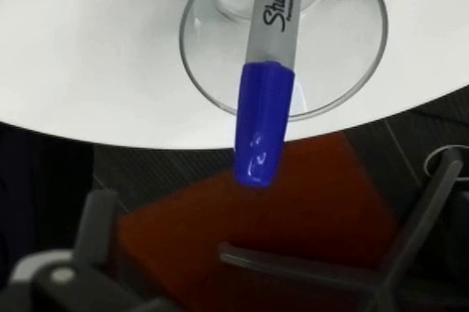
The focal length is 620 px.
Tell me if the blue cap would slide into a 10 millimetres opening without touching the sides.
No
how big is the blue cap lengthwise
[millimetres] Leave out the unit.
53
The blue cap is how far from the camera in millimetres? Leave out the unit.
256
